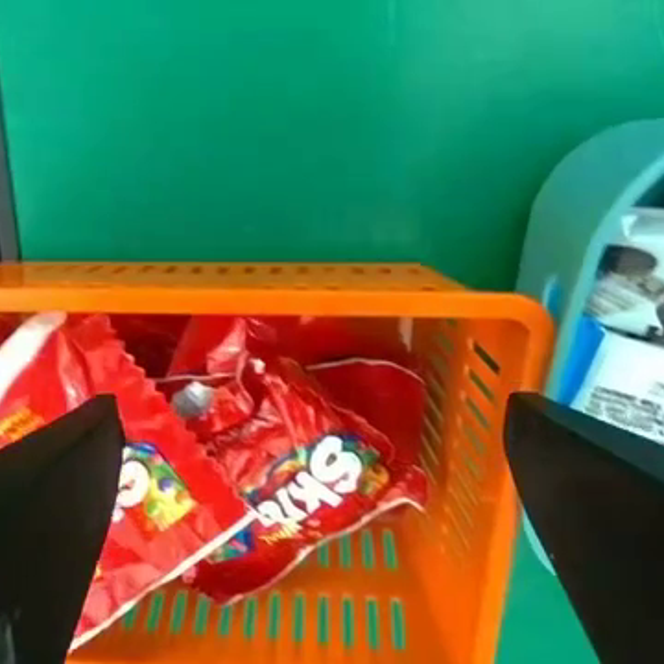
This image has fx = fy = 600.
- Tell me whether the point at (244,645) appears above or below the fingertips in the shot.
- Below.
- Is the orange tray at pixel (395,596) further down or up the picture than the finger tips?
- Down.
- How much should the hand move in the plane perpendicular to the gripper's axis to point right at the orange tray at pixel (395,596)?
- Right: 30 mm, down: 79 mm.
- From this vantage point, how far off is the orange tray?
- 176 mm.
